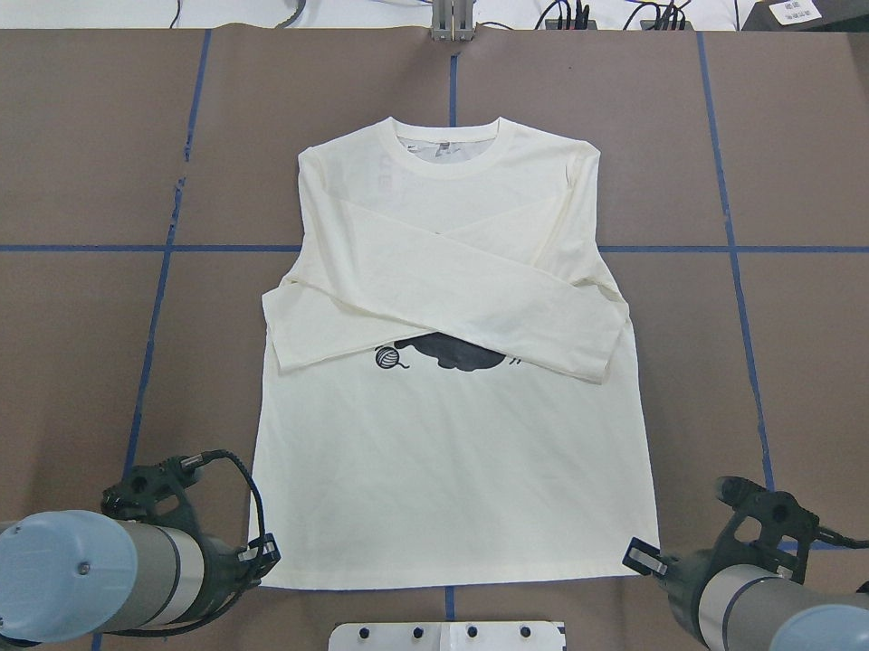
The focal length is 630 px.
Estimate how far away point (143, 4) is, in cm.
120.2
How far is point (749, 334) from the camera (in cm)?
85.9
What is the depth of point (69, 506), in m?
0.766
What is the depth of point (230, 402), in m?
0.821
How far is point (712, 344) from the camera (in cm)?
85.5
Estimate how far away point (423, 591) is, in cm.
73.8
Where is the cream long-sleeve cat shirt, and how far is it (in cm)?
(445, 331), 84.9 cm
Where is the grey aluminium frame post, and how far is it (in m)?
(452, 20), 0.990 m
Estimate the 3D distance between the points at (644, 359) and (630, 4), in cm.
74.8
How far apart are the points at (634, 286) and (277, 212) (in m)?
0.524
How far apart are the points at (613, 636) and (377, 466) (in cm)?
33.9
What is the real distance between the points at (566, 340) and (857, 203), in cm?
49.4
